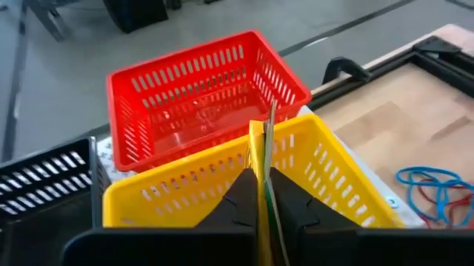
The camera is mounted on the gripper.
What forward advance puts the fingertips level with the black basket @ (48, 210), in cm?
About 8.9 cm.
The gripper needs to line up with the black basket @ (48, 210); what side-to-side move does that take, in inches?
Probably 7.5 in to the left.
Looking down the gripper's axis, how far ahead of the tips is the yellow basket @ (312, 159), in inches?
3.1 in.
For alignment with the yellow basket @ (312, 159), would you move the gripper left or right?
Should be right.
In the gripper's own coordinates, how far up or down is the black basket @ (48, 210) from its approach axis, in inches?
In the tool frame, the vertical correction needed to align with the black basket @ (48, 210) is 3.5 in down.
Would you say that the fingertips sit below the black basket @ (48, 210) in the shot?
No.
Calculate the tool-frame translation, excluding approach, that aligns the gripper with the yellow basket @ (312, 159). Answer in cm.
Move 4.9 cm to the right and 2.9 cm down.
